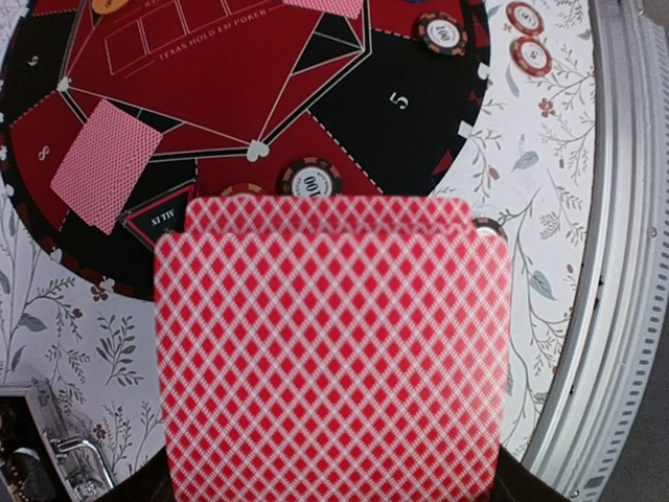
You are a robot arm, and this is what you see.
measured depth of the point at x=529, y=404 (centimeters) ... 24.8
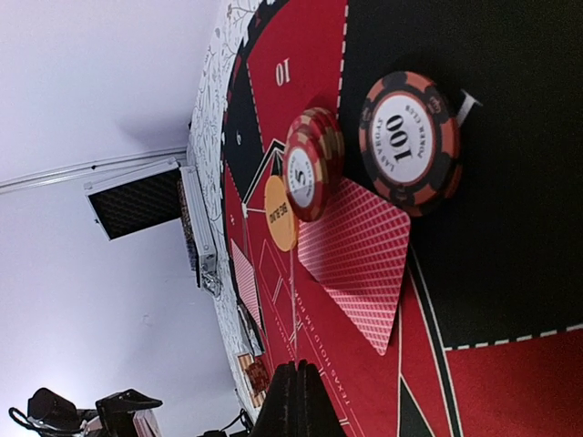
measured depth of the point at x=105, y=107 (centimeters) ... 47.7
